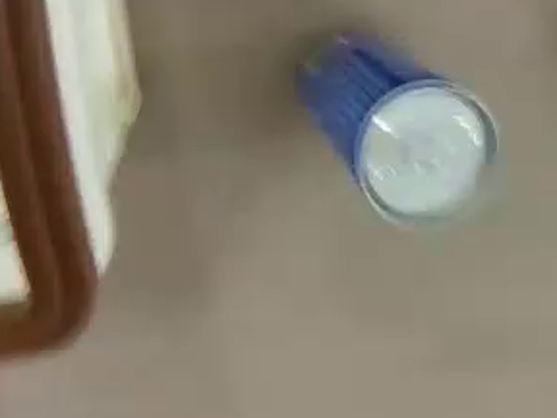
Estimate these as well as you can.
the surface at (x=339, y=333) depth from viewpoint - 43.6 cm
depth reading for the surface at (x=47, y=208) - 12.9 cm
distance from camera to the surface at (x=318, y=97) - 31.4 cm
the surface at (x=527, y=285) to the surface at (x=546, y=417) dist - 13.4 cm
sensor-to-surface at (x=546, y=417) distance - 51.3 cm
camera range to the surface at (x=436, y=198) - 25.6 cm
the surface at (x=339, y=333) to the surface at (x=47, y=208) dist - 32.8 cm
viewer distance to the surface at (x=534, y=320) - 47.3 cm
